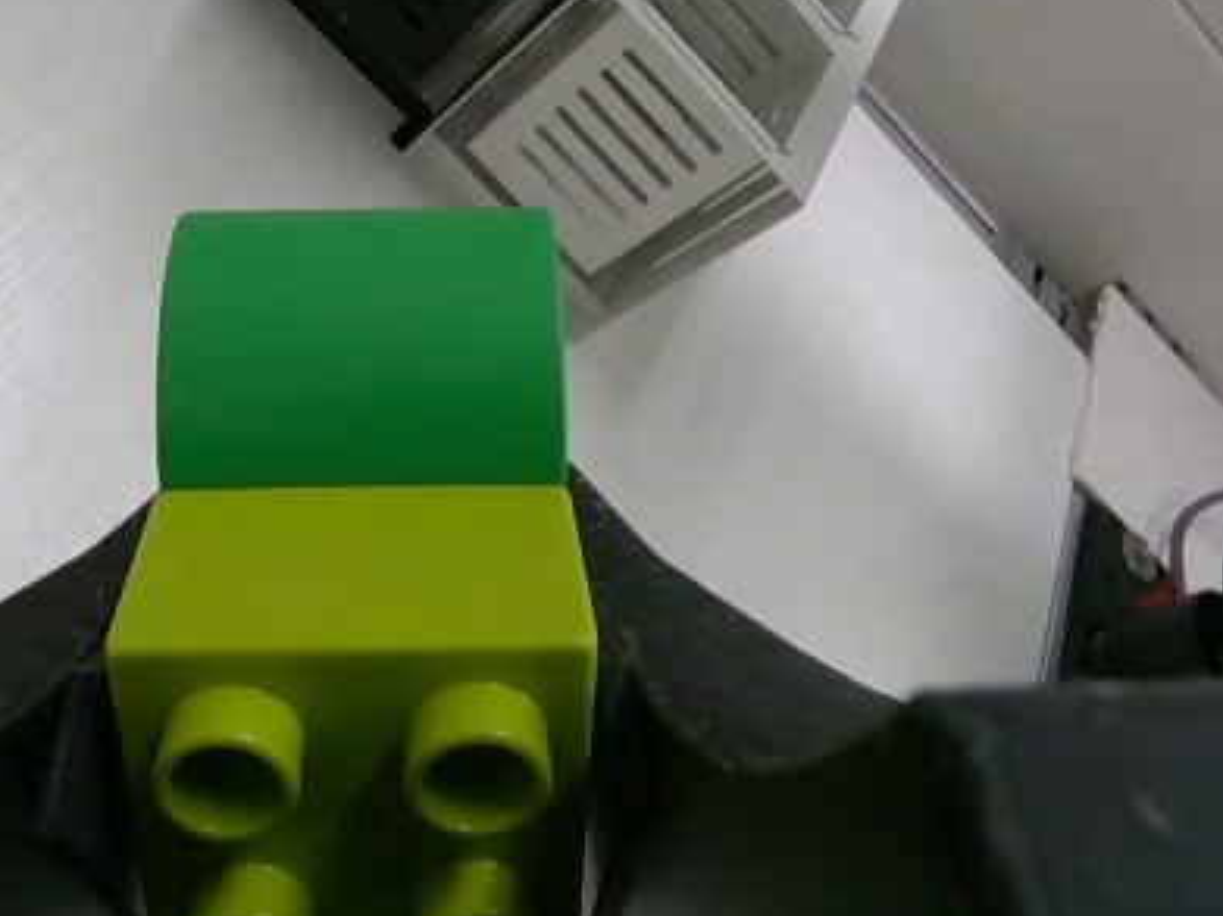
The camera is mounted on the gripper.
> If a pan meant to centre the green lego at (355, 667) went the right way but far too far, which edge of the view would the green lego at (355, 667) drift toward, right or left?
right
> In a top-to-bottom list of what's in the photo, would the green curved brick at (342, 348) be placed after the green lego at (355, 667)?
no
